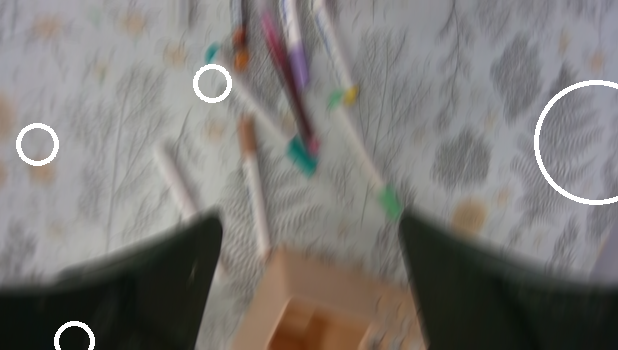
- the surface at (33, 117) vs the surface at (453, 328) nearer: the surface at (453, 328)
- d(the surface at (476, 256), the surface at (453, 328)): 0.9 inches
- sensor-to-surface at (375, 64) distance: 10.4 inches
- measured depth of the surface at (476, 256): 3.4 inches
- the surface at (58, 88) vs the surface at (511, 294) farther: the surface at (58, 88)
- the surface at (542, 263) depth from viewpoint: 13.4 inches
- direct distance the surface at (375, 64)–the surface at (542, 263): 11.2 inches
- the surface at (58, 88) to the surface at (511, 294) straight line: 11.6 inches
